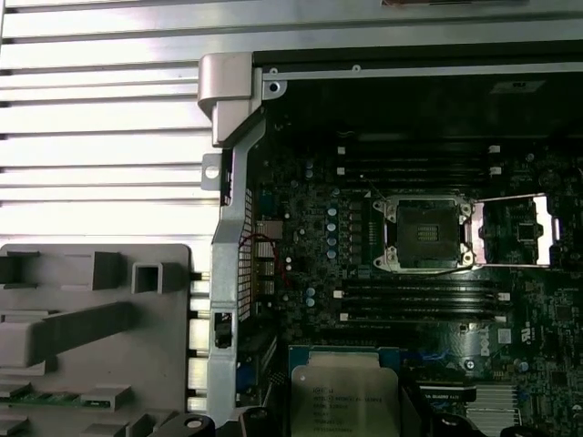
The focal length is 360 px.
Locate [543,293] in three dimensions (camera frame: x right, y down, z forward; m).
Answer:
(0.233, 0.065, 0.330)

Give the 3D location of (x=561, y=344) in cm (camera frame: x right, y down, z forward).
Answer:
(24.6, 11.1, 32.5)

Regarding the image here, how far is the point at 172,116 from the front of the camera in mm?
402

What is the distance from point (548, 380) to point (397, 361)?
277 millimetres

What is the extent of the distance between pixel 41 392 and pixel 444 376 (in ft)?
1.293

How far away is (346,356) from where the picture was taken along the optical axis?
14.0 centimetres

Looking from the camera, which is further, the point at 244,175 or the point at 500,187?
the point at 500,187

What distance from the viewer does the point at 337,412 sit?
13.2 centimetres

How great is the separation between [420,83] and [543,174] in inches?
7.82

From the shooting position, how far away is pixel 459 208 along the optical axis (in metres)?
0.340

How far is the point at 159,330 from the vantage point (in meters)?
0.373

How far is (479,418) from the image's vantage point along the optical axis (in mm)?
317

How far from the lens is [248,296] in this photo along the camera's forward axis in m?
0.308

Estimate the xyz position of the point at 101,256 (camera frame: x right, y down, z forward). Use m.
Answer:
(-0.189, 0.033, 0.355)

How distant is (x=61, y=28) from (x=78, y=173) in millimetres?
180

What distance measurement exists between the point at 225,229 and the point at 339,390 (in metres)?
0.117

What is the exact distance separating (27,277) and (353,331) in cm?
35.5

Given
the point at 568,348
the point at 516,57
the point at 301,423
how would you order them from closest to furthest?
1. the point at 301,423
2. the point at 516,57
3. the point at 568,348

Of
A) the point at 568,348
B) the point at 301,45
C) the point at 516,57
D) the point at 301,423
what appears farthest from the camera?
the point at 301,45

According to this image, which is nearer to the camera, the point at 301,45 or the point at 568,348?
the point at 568,348

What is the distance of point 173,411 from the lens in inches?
14.15

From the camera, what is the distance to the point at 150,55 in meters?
0.411

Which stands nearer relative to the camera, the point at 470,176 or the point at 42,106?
the point at 470,176
